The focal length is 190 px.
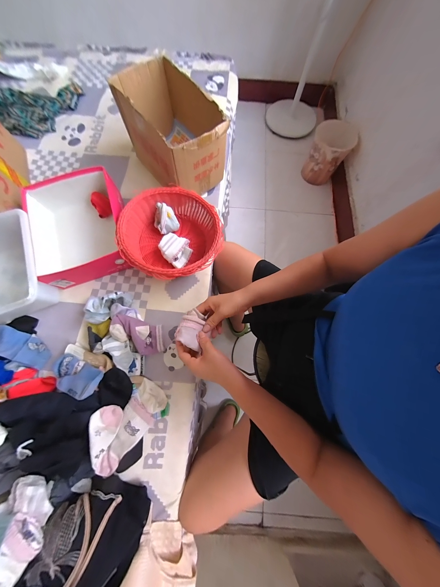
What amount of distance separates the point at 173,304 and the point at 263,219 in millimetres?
882

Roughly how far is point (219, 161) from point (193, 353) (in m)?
0.572

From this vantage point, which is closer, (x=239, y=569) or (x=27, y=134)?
(x=239, y=569)

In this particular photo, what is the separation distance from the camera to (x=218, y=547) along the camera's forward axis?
2.042 ft

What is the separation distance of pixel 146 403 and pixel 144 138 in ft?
2.357

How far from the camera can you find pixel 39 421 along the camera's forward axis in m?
0.407

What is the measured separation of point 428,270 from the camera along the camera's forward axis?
0.197 meters

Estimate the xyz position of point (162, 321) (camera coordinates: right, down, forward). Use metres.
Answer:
(-0.166, 0.082, 0.550)

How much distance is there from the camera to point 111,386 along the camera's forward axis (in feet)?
1.507

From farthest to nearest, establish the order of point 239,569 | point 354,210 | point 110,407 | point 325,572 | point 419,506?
point 354,210 > point 325,572 > point 239,569 > point 110,407 > point 419,506

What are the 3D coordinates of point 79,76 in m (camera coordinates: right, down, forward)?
(-0.617, -0.954, 0.839)

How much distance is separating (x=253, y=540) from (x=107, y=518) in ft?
1.979

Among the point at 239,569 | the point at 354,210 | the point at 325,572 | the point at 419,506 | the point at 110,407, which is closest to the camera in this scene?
the point at 419,506

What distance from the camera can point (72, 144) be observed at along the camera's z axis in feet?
2.442

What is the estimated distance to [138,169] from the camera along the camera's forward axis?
0.707 meters

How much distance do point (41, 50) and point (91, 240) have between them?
99.7cm

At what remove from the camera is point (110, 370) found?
468 millimetres

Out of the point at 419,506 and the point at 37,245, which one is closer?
the point at 419,506

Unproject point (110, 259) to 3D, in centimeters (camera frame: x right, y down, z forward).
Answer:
(-29.3, -9.2, 51.0)

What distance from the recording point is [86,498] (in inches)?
15.29

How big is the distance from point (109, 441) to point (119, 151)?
928mm

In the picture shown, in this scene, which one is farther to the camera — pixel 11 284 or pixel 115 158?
pixel 115 158

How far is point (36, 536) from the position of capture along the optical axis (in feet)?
1.117
